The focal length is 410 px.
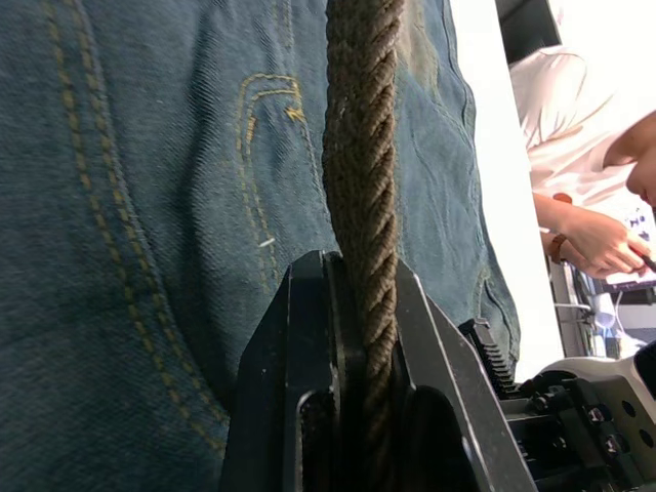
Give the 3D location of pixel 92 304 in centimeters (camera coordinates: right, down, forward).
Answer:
(-5.3, 1.3, 9.1)

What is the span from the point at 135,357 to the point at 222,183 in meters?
0.053

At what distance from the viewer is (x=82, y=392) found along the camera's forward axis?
86 mm

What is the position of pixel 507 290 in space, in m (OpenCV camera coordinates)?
(0.170, 0.043, 0.380)

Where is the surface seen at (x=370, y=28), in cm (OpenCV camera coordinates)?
(0.7, -3.5, 6.4)

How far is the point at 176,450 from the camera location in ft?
0.318

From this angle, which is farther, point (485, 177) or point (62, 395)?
point (485, 177)

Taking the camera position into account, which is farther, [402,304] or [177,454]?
[177,454]

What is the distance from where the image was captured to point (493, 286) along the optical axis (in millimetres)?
357

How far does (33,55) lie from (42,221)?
38mm

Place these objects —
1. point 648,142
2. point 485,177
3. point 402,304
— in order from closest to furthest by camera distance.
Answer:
1. point 402,304
2. point 485,177
3. point 648,142

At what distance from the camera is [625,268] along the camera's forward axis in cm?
79.2

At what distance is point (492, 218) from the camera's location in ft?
1.362

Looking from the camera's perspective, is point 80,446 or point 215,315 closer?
point 80,446

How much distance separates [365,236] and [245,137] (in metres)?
0.081

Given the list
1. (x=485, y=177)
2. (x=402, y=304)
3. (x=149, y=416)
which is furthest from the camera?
(x=485, y=177)

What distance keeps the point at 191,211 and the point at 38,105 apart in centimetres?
4.1

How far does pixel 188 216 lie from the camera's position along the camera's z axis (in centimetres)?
10.9

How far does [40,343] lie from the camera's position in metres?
0.082

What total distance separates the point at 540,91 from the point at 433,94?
2.318ft

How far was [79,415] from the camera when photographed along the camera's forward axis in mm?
85

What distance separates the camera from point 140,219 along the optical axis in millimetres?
100

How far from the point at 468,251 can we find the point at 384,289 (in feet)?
0.934
